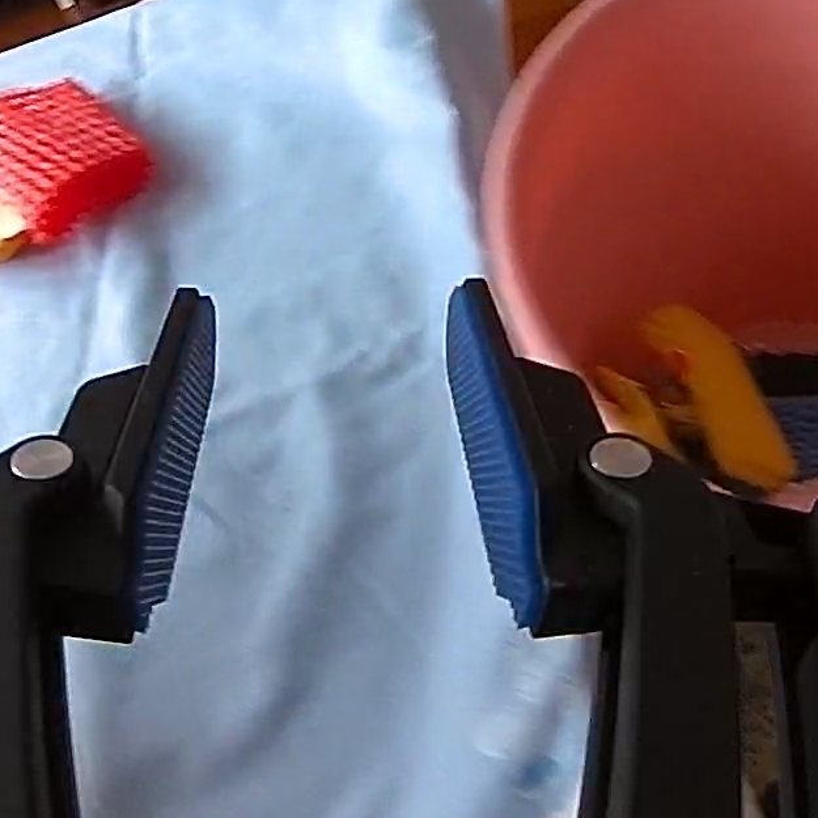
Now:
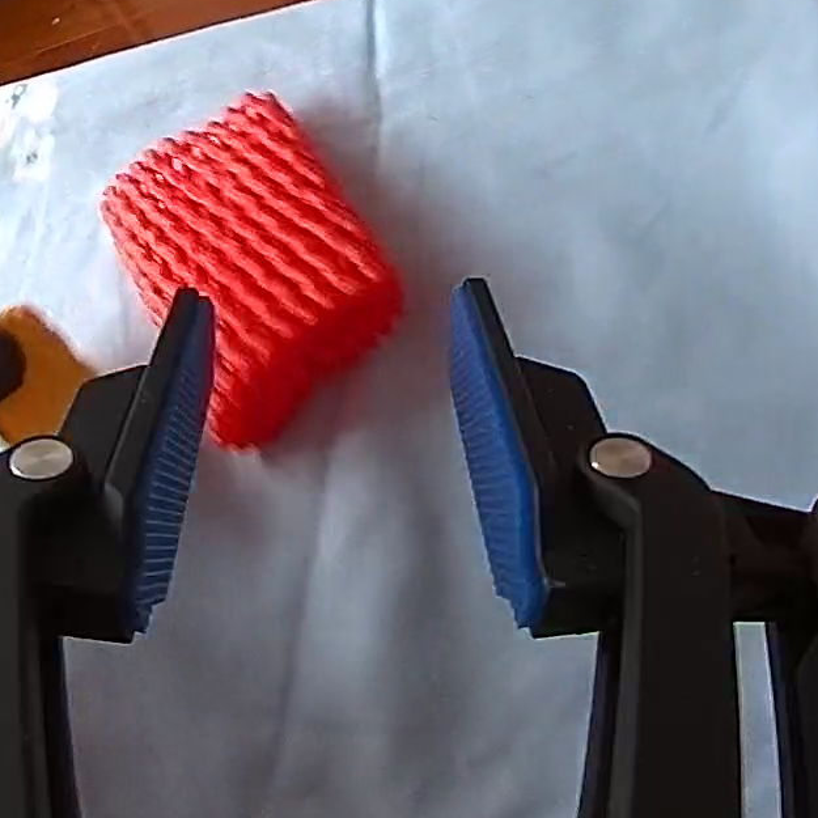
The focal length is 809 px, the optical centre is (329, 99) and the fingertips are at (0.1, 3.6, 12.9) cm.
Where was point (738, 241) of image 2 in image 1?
[331, 105]
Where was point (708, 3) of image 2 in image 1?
out of view
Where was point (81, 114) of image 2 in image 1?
out of view
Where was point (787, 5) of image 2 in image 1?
out of view
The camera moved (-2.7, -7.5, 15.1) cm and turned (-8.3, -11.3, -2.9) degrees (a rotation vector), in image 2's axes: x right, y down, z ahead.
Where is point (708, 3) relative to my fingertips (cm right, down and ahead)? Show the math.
Same point in image 1: out of view, so can't triangulate
Depth ~ 19.5 cm
Right of the camera ~ 10.0 cm
Down from the camera ~ -2.5 cm
From the fingertips = (right, down, depth) - fingertips = (10.0, -2.5, 19.5) - (0.1, 3.6, 12.9) = (9.9, -6.1, 6.6) cm
Between the fingers? no
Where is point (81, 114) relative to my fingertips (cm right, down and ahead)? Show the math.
Same point in image 1: out of view, so can't triangulate
Depth ~ 28.7 cm
Right of the camera ~ -9.1 cm
Down from the camera ~ 0.6 cm
From the fingertips = (right, down, depth) - fingertips = (-9.1, 0.6, 28.7) - (0.1, 3.6, 12.9) = (-9.2, -3.0, 15.8) cm
Between the fingers? no
